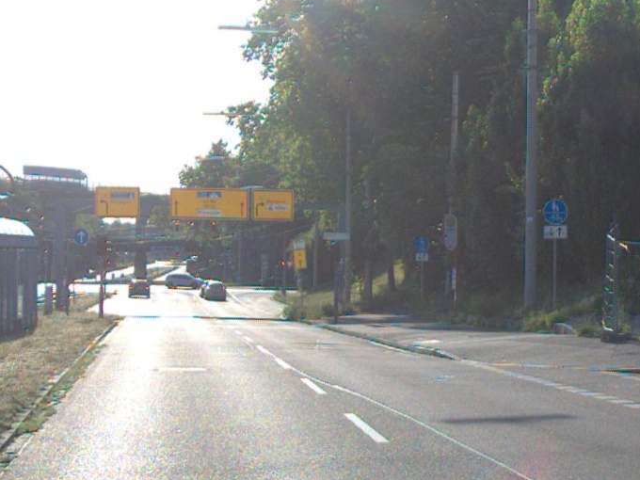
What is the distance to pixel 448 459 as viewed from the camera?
41.2 feet

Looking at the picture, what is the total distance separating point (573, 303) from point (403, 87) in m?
43.1

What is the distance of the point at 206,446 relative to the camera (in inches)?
546

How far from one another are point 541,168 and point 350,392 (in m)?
25.9

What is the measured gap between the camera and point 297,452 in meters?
13.3

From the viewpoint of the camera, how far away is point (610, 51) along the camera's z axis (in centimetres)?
4424

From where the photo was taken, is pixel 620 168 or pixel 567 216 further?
pixel 620 168

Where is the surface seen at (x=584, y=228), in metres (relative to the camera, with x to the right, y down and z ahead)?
(7.44, -0.31, 42.41)

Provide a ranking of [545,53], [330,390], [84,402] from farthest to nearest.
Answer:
[545,53] → [330,390] → [84,402]

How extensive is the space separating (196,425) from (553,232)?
23317 millimetres

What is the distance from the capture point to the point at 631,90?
43247 millimetres

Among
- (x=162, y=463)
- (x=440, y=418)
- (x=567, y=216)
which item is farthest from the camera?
(x=567, y=216)

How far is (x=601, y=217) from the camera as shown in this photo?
42.3 metres

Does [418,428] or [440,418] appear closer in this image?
[418,428]

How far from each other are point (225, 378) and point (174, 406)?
4196 mm

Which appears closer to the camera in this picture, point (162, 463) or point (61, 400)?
point (162, 463)

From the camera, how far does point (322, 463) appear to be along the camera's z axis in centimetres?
1245

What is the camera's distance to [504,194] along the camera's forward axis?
2025 inches

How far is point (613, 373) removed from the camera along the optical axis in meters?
24.4

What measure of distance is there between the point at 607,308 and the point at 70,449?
75.1ft

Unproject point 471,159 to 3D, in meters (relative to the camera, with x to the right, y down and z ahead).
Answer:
(5.17, -2.62, 51.93)

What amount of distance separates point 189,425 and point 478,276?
3981cm

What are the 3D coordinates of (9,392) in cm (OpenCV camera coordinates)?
(-379, 178, 1876)
